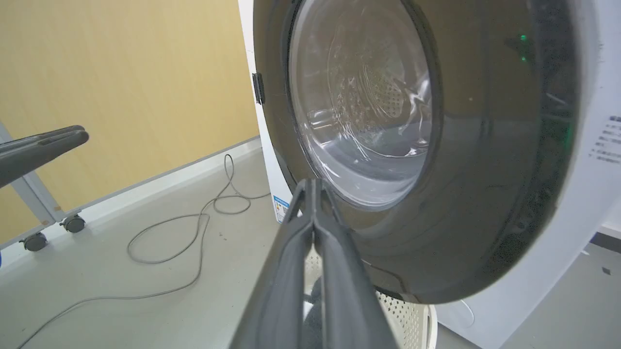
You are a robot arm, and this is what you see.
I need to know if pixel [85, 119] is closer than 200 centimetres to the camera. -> Yes.
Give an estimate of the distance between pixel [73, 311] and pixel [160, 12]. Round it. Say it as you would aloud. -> Ninety-five centimetres.
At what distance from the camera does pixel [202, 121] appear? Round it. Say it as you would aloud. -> One hundred five centimetres.
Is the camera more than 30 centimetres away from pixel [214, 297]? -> Yes.
